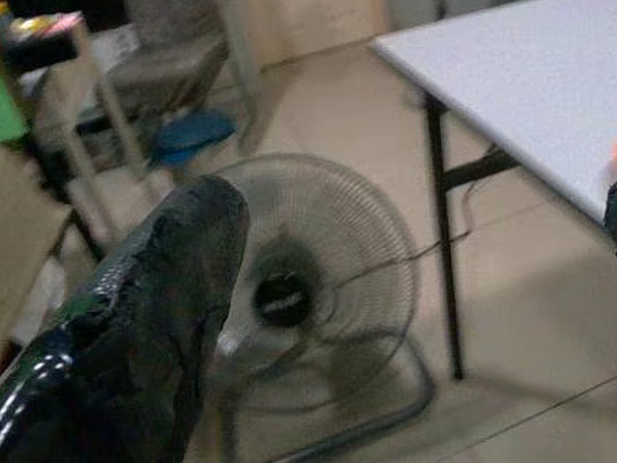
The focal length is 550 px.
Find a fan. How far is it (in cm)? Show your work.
Pixel: (323, 307)
Opposite edges: (291, 155), (331, 450)
Span in the image = sqrt((331 - 291)^2 + (450 - 155)^2) = 298 px
Physical span ≈ 51.1 cm
Depth = focal length * physical span / span in the image = 550 * 51.1 / 298 = 94.3 cm
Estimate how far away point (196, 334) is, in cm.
7.3
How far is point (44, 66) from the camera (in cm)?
95.0
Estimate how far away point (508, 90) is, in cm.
55.9
